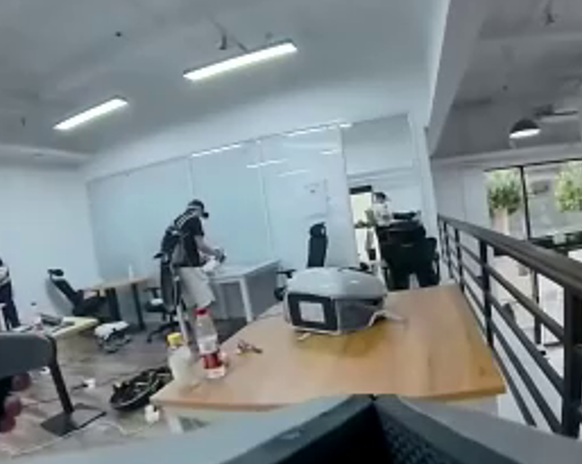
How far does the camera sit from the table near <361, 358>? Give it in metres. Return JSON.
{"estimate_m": 1.02}

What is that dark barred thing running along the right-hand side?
A metal railing

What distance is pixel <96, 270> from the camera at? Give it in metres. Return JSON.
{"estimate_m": 5.81}

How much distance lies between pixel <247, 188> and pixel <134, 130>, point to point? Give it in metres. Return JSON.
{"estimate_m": 2.29}

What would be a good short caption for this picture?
People in a bright, cluttered office

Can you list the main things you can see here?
Tables, bottles, office chairs, people, ceiling lights, a railing, a grey-and-white object

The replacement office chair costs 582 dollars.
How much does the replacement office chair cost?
The replacement office chair costs 582 dollars.

